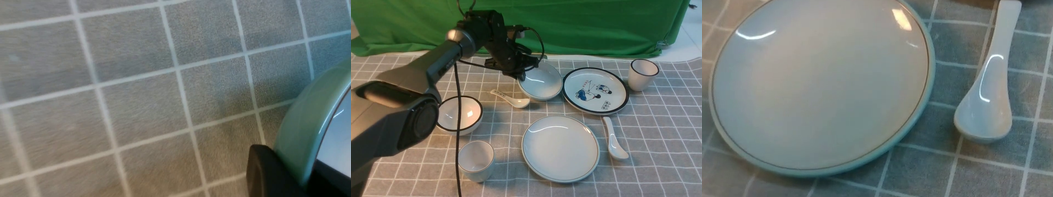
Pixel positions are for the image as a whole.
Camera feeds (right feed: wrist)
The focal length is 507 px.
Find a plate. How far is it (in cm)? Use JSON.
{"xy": [820, 78], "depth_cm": 41.5}
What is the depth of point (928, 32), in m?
0.404
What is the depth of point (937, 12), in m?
0.432
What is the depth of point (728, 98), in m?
0.413
